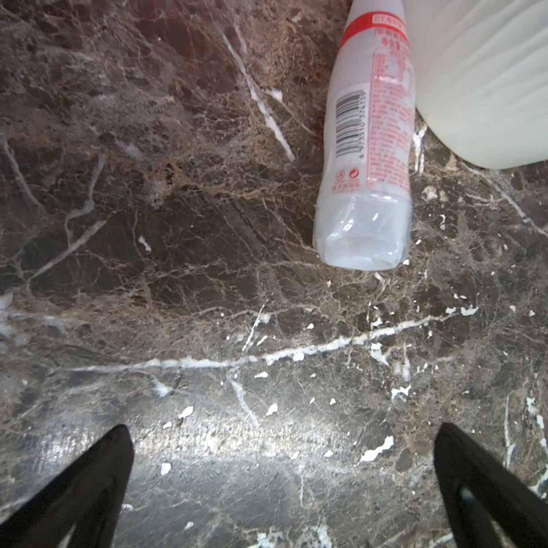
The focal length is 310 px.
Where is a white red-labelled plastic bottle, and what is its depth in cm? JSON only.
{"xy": [364, 200], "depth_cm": 16.1}
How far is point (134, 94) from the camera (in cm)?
17.6
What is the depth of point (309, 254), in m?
0.214
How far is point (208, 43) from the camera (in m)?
0.192
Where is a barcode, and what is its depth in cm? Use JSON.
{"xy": [351, 101], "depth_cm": 17.6}
